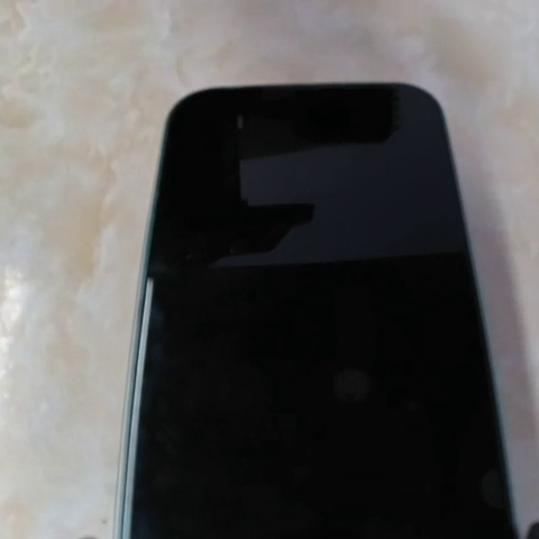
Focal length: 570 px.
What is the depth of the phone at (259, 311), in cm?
11.3
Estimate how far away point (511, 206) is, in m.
0.217
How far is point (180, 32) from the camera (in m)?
0.245
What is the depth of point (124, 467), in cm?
9.8
